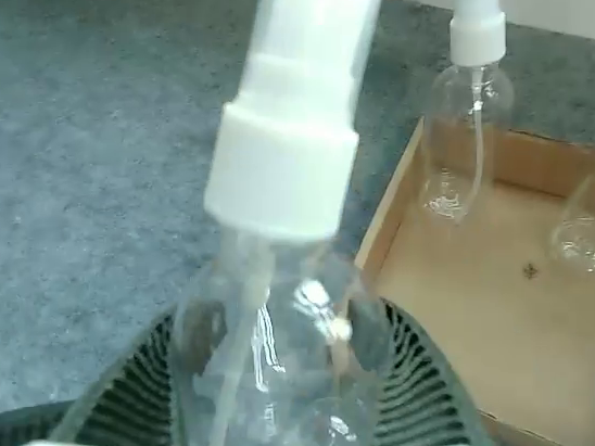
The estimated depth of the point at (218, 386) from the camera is 3.5in.
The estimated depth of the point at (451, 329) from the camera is 10.2in.
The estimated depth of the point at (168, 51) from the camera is 16.7in.
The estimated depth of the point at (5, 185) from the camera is 14.5in.
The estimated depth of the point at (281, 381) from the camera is 3.5in.
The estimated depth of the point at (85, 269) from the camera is 12.5in.
